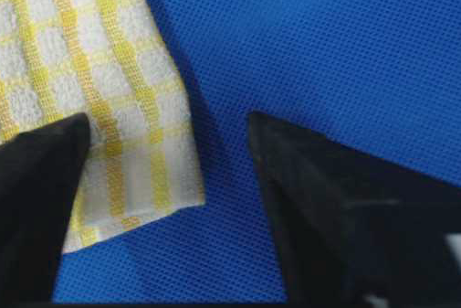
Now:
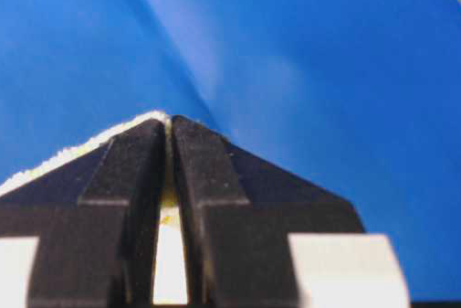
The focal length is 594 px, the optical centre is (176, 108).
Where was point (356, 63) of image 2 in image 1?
out of view
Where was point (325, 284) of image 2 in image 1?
on the gripper
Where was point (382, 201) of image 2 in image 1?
out of view
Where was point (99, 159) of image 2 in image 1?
on the gripper
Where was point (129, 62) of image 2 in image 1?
out of view
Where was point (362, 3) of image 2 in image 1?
out of view
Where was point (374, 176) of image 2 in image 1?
out of view
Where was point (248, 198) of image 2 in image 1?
on the gripper
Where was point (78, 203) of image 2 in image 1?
on the gripper
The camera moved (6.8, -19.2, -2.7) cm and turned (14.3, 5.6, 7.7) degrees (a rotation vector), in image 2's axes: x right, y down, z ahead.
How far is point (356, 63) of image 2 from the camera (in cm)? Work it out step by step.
In image 1: out of view, so can't triangulate
Estimated depth ≈ 26.5 cm
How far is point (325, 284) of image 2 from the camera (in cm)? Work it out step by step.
In image 1: it moves with the camera, so can't triangulate
Estimated depth ≈ 7.6 cm
